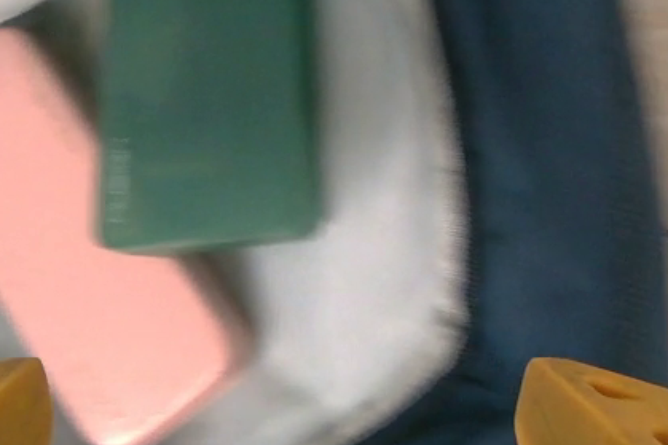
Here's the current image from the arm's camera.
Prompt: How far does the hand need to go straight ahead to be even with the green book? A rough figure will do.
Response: 116 millimetres

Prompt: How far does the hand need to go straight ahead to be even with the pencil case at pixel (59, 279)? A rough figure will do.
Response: 114 millimetres

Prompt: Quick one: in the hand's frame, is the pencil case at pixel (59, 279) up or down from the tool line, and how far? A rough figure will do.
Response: 63 millimetres down

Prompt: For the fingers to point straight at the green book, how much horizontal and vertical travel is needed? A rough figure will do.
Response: 25 millimetres left; 9 millimetres up

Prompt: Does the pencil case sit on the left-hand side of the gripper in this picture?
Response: yep

